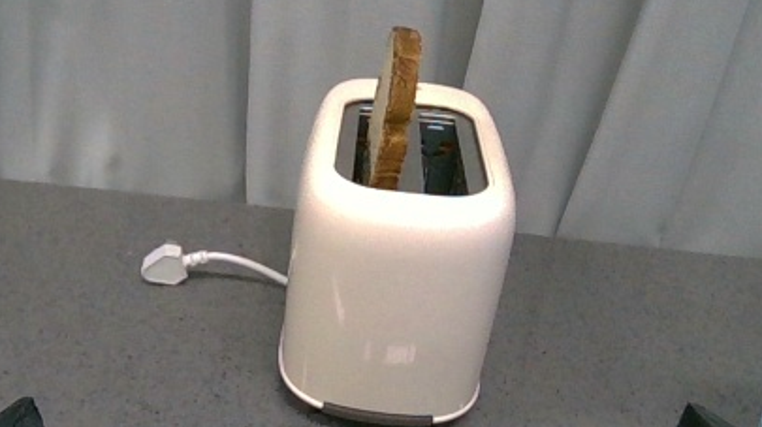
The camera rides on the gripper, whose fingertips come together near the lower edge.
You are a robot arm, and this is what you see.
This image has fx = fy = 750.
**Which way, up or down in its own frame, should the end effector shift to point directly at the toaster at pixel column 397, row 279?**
down

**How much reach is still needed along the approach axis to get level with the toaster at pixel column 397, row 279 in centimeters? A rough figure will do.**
29 centimetres

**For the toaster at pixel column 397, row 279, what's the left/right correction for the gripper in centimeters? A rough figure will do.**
5 centimetres right

